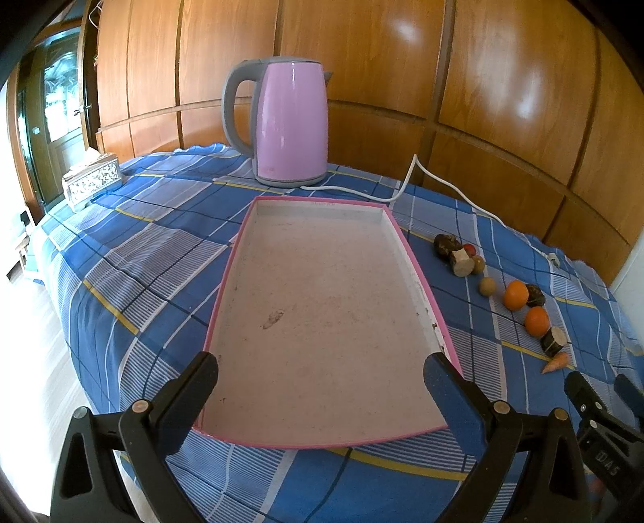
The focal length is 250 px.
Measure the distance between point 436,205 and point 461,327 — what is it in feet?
0.974

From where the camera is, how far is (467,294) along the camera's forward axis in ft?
0.887

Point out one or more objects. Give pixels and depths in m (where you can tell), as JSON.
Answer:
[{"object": "pink-rimmed shallow tray", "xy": [419, 262]}, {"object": "patterned tissue box", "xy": [91, 181]}, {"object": "pink electric kettle", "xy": [290, 121], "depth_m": 0.340}]

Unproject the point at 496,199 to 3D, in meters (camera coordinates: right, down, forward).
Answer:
(0.407, -0.186, 0.442)

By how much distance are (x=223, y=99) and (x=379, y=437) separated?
0.481m

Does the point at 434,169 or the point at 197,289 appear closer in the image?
the point at 197,289

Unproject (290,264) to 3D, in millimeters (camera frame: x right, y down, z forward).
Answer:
(-31, -17, 265)

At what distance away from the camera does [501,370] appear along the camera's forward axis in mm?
191

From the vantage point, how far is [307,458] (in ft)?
0.446

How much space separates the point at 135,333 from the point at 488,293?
40.4cm

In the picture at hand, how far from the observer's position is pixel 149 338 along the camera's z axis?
182 mm

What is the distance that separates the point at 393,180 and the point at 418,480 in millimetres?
524

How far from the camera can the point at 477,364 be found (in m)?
0.195

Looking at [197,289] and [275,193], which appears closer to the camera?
[197,289]

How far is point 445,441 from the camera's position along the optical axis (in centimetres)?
14.1

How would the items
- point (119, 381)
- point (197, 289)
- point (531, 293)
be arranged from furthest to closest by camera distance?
point (531, 293), point (197, 289), point (119, 381)

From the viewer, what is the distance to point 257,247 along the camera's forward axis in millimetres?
281

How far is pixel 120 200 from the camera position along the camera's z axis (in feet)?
1.298
